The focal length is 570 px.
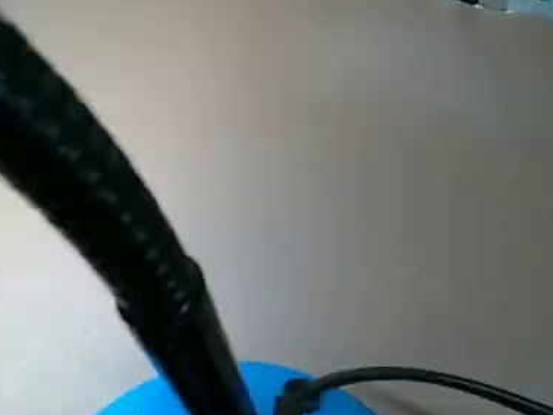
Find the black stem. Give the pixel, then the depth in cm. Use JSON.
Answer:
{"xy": [78, 145], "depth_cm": 5.5}

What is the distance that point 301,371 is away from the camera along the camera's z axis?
186 millimetres

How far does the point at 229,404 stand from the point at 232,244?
0.139 m

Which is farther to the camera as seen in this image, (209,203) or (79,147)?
(209,203)

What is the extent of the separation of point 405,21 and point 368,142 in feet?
0.255

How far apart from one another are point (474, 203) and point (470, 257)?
2.4 cm

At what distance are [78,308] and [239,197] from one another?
0.262ft

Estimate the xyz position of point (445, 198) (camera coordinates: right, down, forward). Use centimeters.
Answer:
(6.7, -0.3, 22.4)

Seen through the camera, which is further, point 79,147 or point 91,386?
point 91,386

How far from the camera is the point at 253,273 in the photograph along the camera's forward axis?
22.2 centimetres

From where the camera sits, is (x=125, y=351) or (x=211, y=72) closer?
(x=125, y=351)

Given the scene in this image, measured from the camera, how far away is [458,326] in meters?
0.196

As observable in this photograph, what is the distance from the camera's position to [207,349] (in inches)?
3.18

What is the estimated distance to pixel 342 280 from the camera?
21.3cm

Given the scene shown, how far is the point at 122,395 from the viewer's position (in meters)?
0.205

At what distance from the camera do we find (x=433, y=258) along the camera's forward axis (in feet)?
0.693

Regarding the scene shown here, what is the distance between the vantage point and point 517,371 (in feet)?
0.602

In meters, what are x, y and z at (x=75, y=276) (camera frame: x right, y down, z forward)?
(-0.084, 0.029, 0.238)
